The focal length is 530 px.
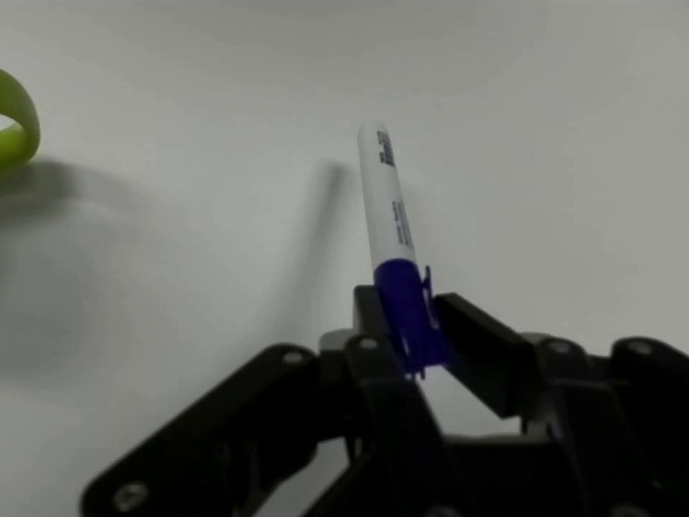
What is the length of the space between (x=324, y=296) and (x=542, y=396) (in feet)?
0.53

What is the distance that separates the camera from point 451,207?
28.5cm

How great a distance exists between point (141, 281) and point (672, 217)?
30.0cm

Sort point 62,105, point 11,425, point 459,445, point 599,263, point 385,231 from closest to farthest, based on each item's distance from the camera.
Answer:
point 459,445 → point 385,231 → point 11,425 → point 62,105 → point 599,263

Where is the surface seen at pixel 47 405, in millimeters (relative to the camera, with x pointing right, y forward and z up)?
(-128, 220, -63)

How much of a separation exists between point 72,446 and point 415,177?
0.681 feet

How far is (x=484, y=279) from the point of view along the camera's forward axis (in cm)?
28.3

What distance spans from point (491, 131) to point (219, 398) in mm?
243

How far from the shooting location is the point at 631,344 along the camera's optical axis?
0.13 meters

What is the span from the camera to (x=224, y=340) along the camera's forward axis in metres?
0.24

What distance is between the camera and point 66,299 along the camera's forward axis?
0.23 metres

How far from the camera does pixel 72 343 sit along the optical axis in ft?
0.74

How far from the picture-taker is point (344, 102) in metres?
0.28

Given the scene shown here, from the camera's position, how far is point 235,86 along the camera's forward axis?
10.41 inches

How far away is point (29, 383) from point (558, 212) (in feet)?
0.92

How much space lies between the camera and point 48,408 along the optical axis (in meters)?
0.22

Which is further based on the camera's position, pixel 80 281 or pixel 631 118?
pixel 631 118

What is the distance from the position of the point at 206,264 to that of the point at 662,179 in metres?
0.27

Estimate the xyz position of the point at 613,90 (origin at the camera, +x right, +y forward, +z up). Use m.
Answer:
(0.161, 0.325, 0.100)

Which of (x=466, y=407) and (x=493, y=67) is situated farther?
(x=493, y=67)

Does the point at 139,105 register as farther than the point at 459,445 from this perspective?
Yes

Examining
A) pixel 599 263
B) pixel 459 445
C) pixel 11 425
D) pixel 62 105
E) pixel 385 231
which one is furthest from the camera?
pixel 599 263

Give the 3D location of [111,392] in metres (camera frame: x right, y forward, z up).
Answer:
(-0.103, 0.227, -0.059)
